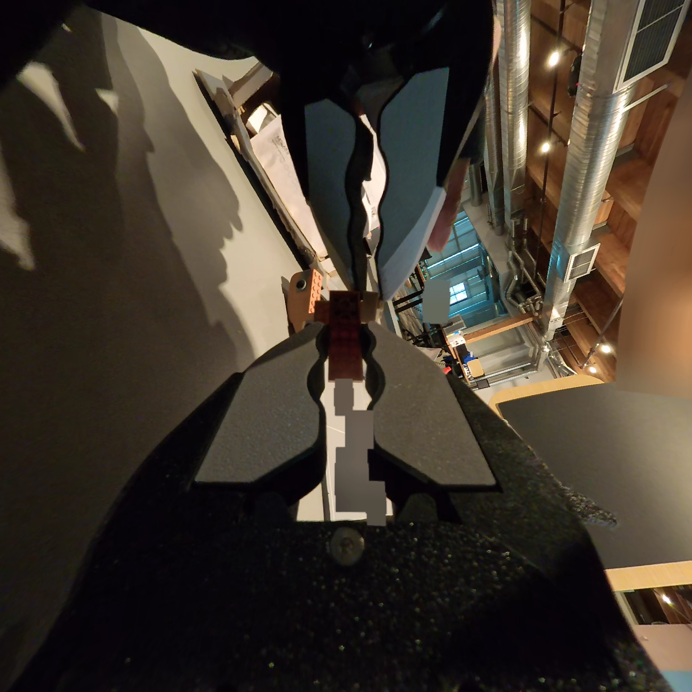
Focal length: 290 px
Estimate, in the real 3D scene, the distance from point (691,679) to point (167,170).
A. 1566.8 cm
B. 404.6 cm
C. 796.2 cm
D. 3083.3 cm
C

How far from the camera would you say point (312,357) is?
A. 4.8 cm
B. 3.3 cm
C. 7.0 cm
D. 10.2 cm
D

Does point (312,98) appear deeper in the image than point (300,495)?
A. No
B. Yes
B

